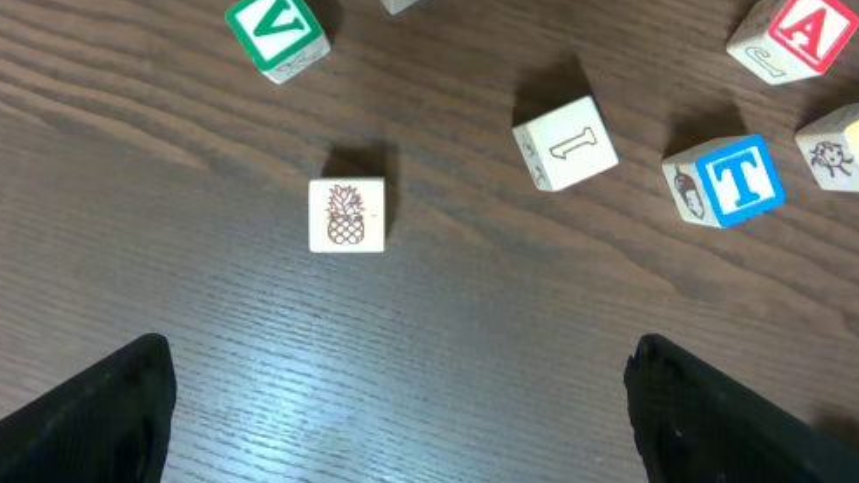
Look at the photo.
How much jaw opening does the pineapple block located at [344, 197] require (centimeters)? 3.0 cm
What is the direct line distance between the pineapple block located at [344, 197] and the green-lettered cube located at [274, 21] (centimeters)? 7.6 cm
